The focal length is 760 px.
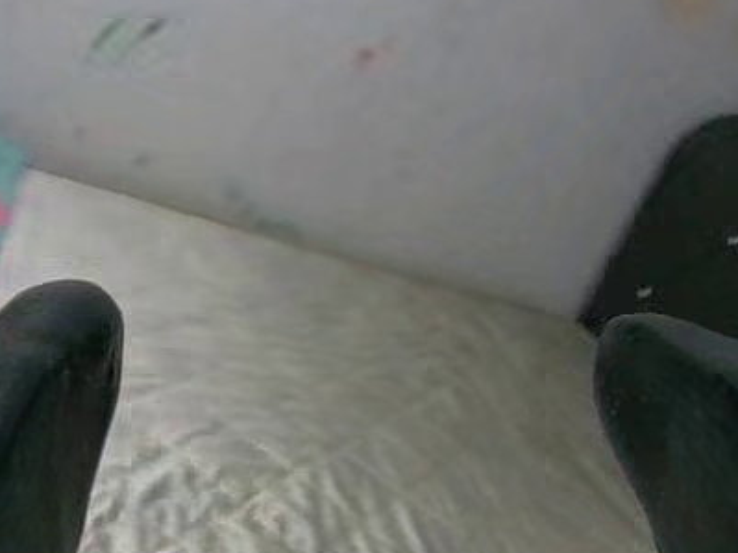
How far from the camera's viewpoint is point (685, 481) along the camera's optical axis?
0.084 meters

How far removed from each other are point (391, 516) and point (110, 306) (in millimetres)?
772

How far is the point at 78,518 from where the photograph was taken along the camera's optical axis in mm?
85

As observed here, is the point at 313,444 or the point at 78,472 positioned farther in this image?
the point at 313,444

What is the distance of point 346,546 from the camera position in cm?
74.6

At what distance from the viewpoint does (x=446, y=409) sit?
3.619ft

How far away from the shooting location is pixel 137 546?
2.086ft

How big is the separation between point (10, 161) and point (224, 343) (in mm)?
537

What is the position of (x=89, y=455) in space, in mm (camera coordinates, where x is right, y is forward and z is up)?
(-33, 86, -21)

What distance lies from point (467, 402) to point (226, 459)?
471mm

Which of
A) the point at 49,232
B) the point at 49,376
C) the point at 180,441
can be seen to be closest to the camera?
the point at 49,376

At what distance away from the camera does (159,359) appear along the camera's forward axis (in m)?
0.907

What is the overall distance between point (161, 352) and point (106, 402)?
0.868 m

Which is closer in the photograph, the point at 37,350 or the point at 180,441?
the point at 37,350

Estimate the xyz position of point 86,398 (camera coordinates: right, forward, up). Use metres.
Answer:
(-0.031, 0.082, -0.014)

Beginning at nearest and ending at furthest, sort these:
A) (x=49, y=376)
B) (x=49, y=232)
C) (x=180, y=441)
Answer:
(x=49, y=376), (x=180, y=441), (x=49, y=232)

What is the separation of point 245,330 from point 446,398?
31.8cm

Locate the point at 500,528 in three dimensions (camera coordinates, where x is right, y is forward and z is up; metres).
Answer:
(0.153, 0.889, -0.294)

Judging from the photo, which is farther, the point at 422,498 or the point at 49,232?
the point at 49,232

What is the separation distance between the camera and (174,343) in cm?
95.7

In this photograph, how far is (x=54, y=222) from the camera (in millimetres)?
1120

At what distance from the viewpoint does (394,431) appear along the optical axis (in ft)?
3.236

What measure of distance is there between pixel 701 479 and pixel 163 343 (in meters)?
0.917
